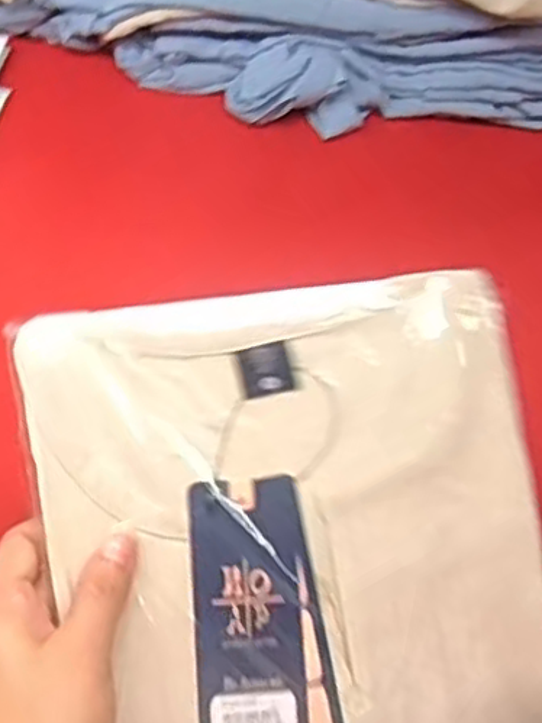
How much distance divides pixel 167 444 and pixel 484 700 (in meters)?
0.172

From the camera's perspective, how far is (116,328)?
355 mm

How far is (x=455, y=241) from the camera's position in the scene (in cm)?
61.1

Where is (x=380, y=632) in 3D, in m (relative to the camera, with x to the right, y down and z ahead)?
(0.044, 0.113, 0.373)

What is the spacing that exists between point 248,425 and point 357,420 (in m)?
0.048

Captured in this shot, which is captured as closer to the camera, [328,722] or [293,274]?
[328,722]

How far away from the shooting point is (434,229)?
0.617m

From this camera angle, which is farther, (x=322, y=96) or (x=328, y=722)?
(x=322, y=96)

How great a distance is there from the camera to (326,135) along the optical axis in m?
0.648

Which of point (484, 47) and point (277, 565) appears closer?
point (277, 565)

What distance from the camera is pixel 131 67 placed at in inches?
26.01

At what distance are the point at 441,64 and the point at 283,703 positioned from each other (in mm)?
475

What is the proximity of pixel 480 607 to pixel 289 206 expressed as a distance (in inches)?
13.41

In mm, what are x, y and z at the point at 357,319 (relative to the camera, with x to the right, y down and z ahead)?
(36, -19, 378)

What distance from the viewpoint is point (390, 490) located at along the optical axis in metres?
0.381

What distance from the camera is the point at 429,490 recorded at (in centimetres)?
38.4

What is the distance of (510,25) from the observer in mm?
621

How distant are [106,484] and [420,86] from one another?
17.16 inches

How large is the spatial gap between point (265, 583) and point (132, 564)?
0.057 metres

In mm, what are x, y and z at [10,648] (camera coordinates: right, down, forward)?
(-95, 105, 309)

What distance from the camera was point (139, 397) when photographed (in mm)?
358
